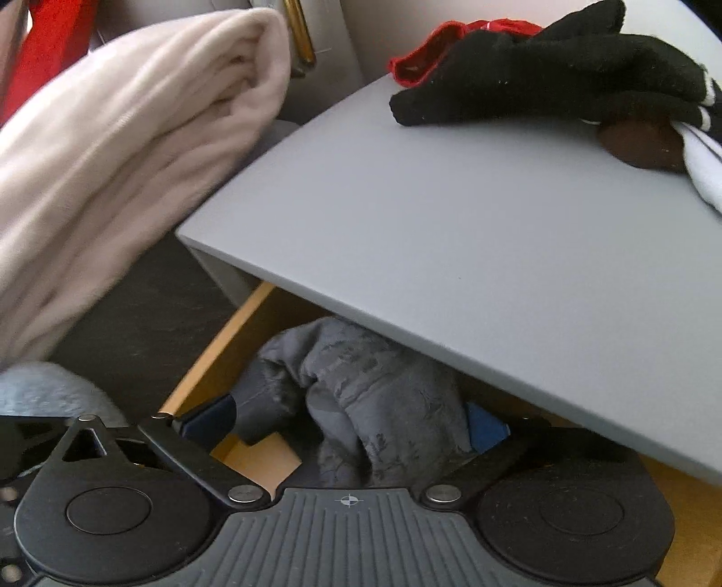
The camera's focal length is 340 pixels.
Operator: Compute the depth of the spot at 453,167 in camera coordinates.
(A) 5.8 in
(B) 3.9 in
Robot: A
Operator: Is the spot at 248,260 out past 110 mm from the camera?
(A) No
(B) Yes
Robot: B
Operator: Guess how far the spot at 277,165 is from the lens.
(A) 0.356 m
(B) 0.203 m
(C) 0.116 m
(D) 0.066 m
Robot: B
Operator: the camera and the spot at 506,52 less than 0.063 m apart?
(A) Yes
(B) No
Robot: B
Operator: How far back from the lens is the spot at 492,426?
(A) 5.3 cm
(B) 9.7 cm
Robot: B
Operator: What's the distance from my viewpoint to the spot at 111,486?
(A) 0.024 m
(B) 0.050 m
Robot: B
